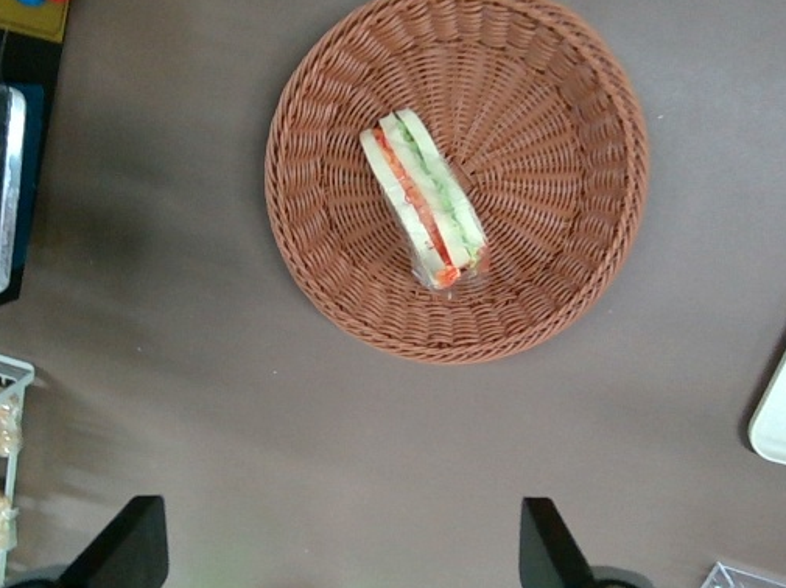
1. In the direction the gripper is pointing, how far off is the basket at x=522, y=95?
34.6 cm.
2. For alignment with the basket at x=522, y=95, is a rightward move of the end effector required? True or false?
True.
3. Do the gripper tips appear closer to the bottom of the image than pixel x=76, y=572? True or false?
False.
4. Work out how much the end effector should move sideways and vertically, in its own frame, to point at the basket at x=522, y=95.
Right by 11.6 cm, up by 17.0 cm.
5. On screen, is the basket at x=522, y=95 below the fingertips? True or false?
False.
